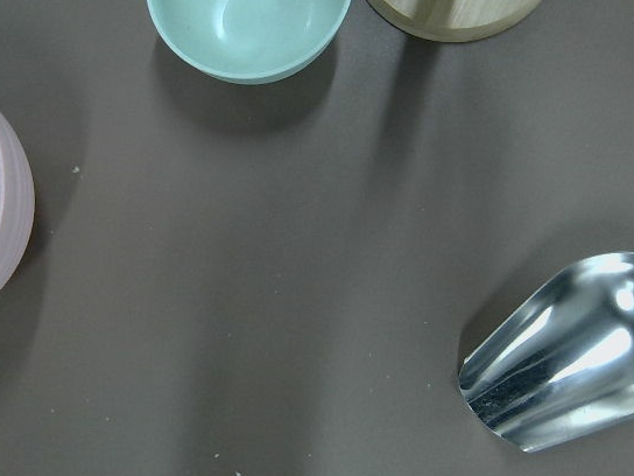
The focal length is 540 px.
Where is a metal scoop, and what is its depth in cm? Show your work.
Pixel: (568, 369)
Edges: (545, 284), (593, 431)
Span in pixels = √((593 − 545)² + (431 − 284)²) = 155 px
Real span ≈ 9.8 cm
Distance = focal length × real span / span in pixels = 540 × 9.8 / 155 = 34.1 cm
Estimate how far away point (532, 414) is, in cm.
34.6
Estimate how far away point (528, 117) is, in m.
0.375
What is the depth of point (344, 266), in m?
0.377
